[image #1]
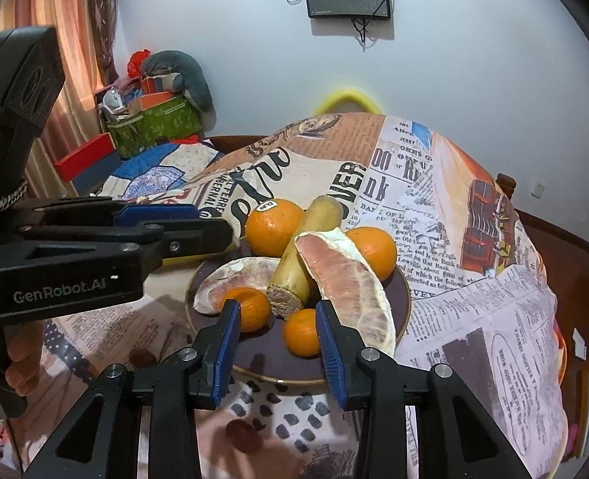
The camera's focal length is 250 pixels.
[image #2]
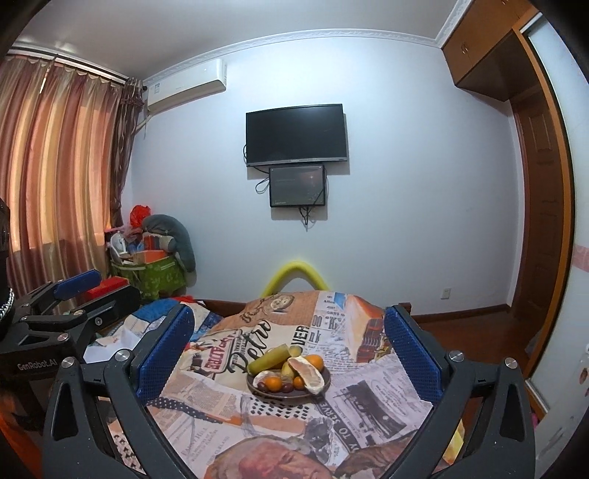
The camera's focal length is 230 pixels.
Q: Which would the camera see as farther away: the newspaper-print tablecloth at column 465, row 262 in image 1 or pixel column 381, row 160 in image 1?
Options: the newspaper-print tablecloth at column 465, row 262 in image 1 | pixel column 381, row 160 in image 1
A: pixel column 381, row 160 in image 1
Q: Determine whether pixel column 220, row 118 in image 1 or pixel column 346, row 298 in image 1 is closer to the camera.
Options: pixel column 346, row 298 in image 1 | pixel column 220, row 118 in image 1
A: pixel column 346, row 298 in image 1
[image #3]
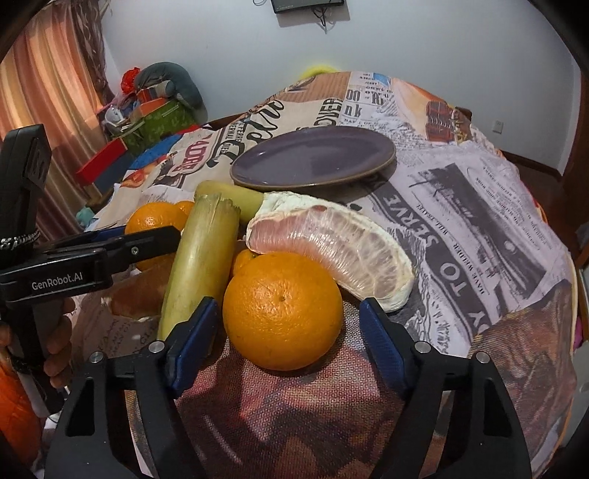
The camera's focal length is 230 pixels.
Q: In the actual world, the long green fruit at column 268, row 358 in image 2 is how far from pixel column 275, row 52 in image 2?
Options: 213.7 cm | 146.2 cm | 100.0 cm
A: 213.7 cm
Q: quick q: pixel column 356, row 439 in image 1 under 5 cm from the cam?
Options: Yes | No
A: No
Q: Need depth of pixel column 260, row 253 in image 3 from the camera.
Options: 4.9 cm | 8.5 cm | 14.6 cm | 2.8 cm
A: 14.6 cm
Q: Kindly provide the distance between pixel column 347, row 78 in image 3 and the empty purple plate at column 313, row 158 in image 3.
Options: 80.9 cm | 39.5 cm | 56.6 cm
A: 39.5 cm
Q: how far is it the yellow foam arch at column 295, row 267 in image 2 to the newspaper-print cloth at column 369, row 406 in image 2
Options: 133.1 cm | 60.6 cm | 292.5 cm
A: 133.1 cm
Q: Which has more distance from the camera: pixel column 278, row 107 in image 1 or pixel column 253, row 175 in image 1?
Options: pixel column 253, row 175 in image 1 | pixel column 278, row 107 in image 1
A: pixel column 278, row 107 in image 1
